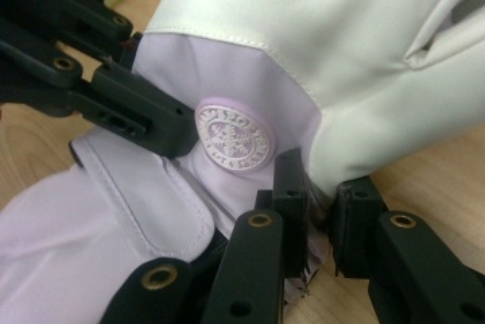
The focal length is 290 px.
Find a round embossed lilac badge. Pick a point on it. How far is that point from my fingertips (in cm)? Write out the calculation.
Where the fingertips would meet: at (308, 178), depth ≈ 11.2 cm
Round embossed lilac badge: at (232, 138), depth ≈ 9.5 cm
Forward = object depth - fingertip depth = 9.5 - 11.2 = -1.7 cm
Right of the fingertips ≈ -2.6 cm
Down from the fingertips ≈ -1.4 cm
Distance = √(forward² + right² + down²) = √((-1.7)² + (-2.6)² + (-1.4)²) = 3.4 cm
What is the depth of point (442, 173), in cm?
15.0
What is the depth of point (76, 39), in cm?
12.1
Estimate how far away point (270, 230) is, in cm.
6.6
